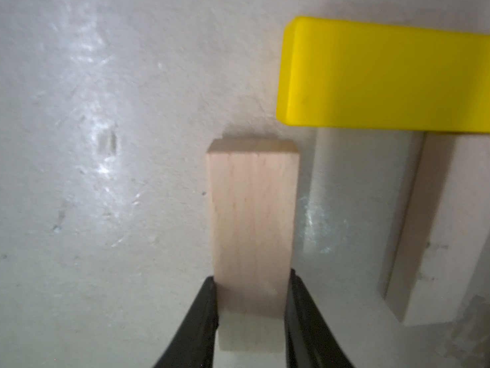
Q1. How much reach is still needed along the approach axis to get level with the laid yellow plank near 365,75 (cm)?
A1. Approximately 1.4 cm.

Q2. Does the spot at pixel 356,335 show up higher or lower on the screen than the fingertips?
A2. Lower.

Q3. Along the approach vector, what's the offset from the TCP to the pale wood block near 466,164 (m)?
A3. Approximately 0.015 m.

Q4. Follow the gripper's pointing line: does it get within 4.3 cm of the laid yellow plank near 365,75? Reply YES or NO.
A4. NO.

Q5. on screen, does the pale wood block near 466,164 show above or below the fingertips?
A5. Above.

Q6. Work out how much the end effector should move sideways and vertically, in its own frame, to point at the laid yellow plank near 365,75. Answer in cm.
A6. Right: 3.5 cm and up: 8.0 cm.

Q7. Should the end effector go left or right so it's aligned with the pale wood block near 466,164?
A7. Right.

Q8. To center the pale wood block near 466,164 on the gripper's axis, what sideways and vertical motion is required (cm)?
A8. Right: 8.1 cm and up: 5.1 cm.

